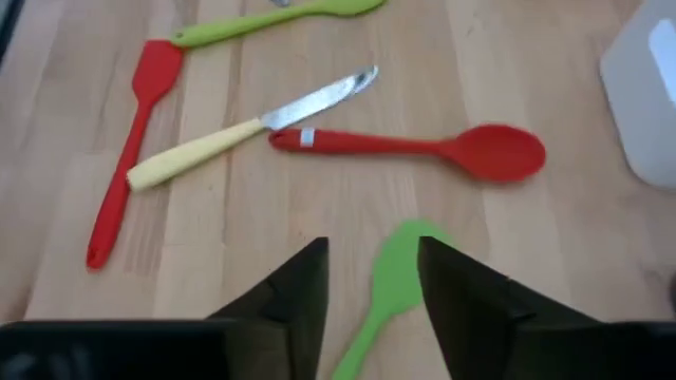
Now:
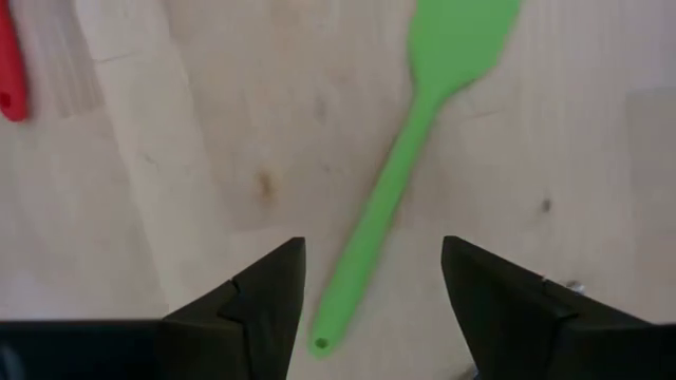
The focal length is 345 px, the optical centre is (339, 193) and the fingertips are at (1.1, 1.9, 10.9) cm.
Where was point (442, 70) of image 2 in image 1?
[388, 295]
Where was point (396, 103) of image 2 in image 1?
[359, 305]
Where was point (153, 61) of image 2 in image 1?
[203, 252]
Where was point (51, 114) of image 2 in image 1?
[118, 268]
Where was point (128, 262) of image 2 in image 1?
out of view
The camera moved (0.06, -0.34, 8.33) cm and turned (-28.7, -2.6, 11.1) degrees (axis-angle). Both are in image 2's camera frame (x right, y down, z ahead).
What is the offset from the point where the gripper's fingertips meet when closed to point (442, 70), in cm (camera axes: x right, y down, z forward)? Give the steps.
Match in image 1: (388, 295)
Lens distortion: small
With the camera's turn undone = (388, 295) rotated by (28.7, 2.6, -11.1) degrees = (405, 106)
Parallax in x = 405 - 442 = -37 px
Pixels from centre = 405 - 339 = 66 px
Depth = (focal length × move right - pixels from centre × move ahead) / parallax = (345 × 0.06 - 66 × 8.33) / (-37) = (20.7 - 549.78) / (-37) = -529.08 / (-37) = 14.3 cm
Right of the camera = (x - centre x) × depth / focal length = (442 - 339) × 14.3 / 345 = 4.3 cm
Down from the camera = (y - centre y) × depth / focal length = (70 - 193) × 14.3 / 345 = -5.1 cm
Offset = (right, down, depth) - fingertips = (4.3, -5.1, 14.3) - (1.1, 1.9, 10.9) = (3.2, -7.0, 3.4) cm
Is that point where the fingertips would close? no
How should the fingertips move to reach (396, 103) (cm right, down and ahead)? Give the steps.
Match in image 1: (359, 305)
Lens distortion: small, but there's too little parallax to triangulate reliably
Estimated depth ≈ 15.6 cm
Right of the camera = (x - centre x) × depth / focal length = (396 - 339) × 15.6 / 345 = 2.6 cm
Down from the camera = (y - centre y) × depth / focal length = (103 - 193) × 15.6 / 345 = -4.1 cm
Offset = (right, down, depth) - fingertips = (2.6, -4.1, 15.6) - (1.1, 1.9, 10.9) = (1.5, -6.0, 4.7) cm
Is that point where the fingertips would close? no
